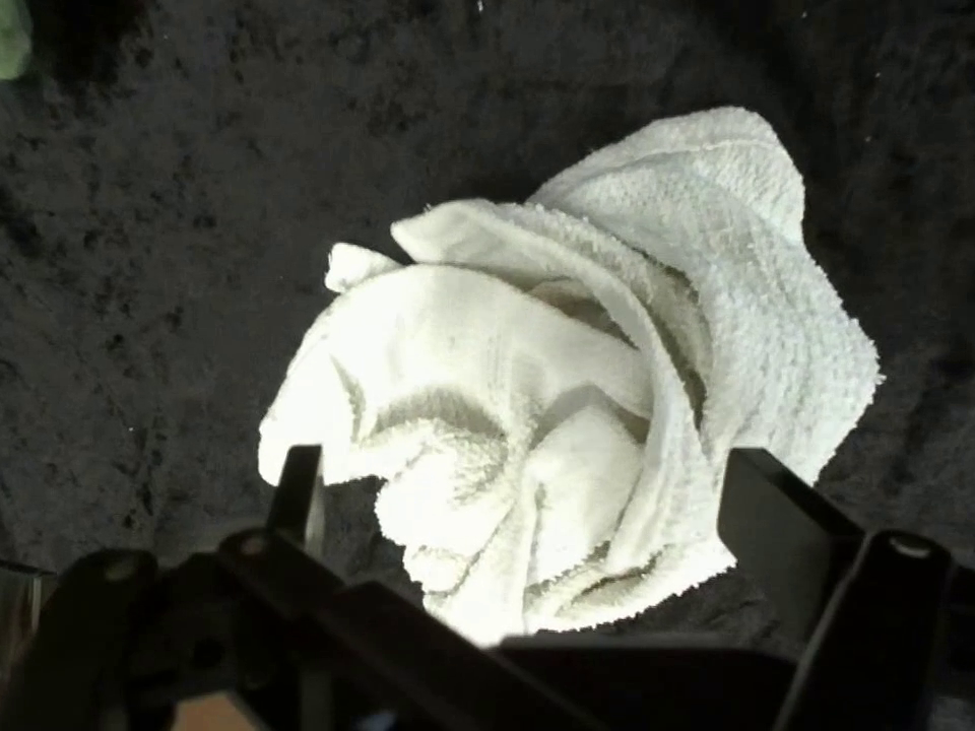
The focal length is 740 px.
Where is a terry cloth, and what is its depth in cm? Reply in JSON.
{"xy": [525, 356], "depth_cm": 20.1}
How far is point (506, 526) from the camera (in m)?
0.21
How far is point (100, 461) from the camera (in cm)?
31.1
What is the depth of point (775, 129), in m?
0.21
